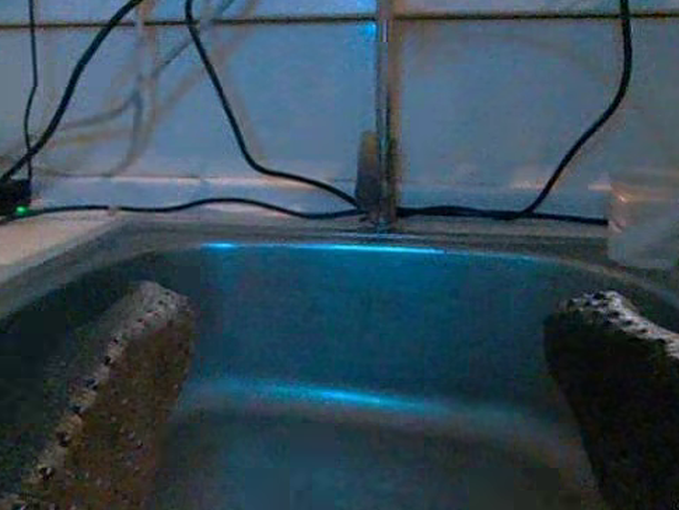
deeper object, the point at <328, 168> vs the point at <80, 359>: point at <328, 168>
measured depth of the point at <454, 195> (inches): 23
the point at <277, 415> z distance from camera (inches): 21
